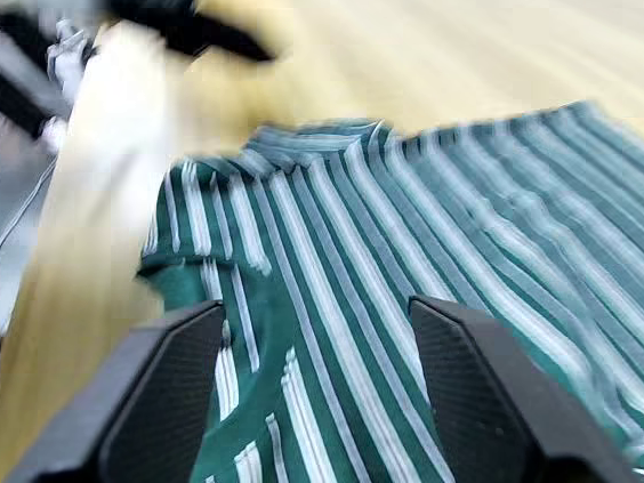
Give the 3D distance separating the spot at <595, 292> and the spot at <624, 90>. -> 0.27 metres
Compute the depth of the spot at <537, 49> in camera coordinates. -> 0.42 metres
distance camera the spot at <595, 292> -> 0.20 metres
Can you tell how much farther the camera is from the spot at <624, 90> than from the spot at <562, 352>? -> 0.17 metres
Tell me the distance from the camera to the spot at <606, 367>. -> 0.17 metres
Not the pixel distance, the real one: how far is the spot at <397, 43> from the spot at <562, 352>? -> 0.41 metres
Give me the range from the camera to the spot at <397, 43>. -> 0.45 metres
